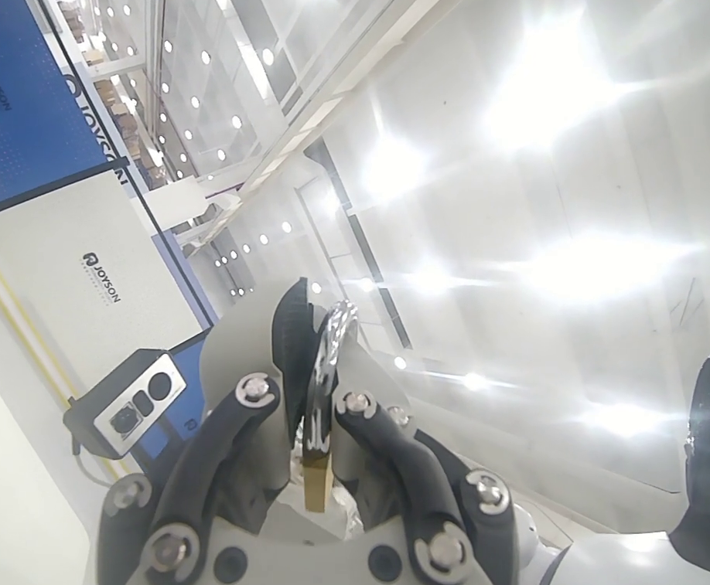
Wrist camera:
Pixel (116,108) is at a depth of 6.247 metres.
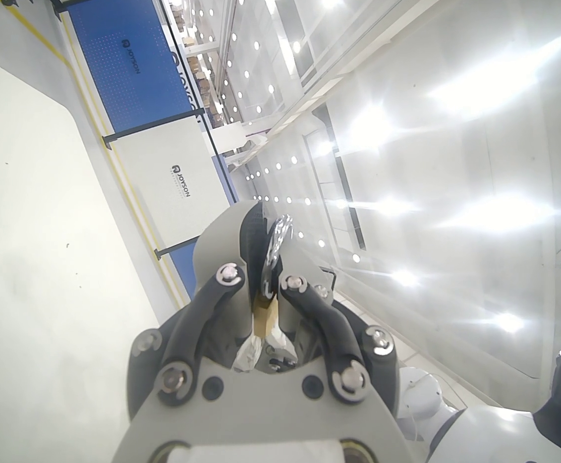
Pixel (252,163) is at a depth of 7.755 metres.
